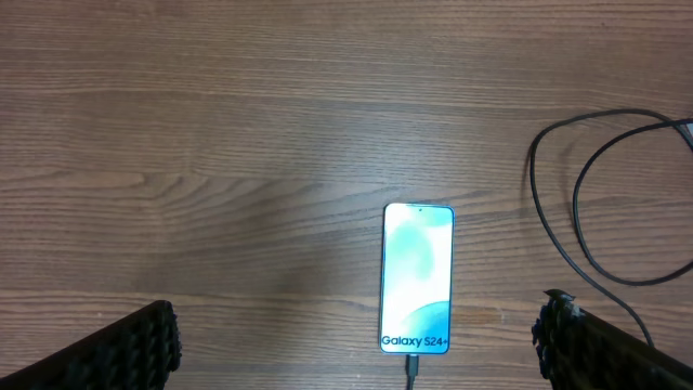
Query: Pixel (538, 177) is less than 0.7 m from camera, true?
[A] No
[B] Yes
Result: B
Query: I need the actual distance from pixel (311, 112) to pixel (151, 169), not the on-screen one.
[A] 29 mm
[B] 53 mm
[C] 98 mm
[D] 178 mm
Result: D
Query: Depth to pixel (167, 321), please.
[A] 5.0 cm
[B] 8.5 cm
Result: B
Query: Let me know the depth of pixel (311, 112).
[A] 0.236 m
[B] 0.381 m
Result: B
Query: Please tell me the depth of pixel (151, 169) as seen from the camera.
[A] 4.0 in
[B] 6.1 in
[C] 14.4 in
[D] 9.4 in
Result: C
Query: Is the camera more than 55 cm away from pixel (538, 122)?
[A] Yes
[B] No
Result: B
